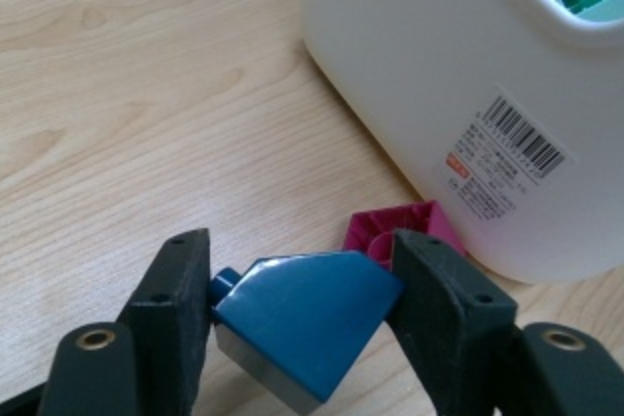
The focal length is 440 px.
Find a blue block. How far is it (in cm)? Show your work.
Pixel: (301, 313)
Edges: (248, 371), (331, 253)
Size in the image = √((331 - 248)² + (371 - 253)²) = 144 px
True size ≈ 3.1 cm
Depth = focal length × true size / size in the image = 440 × 3.1 / 144 = 9.5 cm
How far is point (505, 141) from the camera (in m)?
0.123
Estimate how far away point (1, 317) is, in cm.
13.4
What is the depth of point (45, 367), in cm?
12.9
